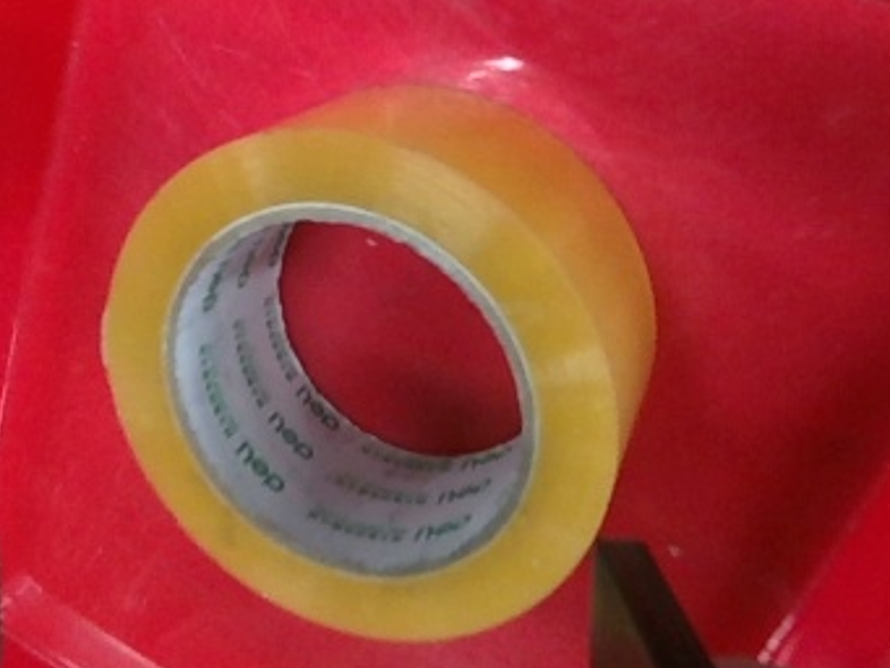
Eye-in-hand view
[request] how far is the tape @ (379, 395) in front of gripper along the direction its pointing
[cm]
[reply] 9.6
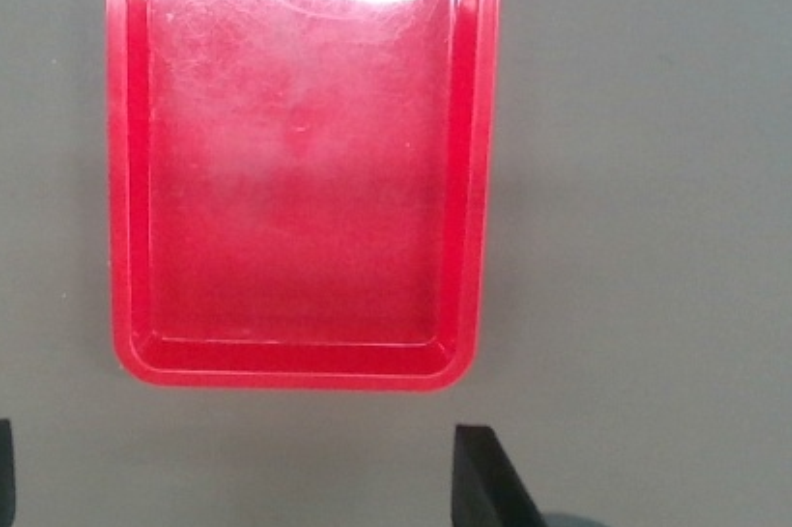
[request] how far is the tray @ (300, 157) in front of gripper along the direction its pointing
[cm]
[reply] 38.8
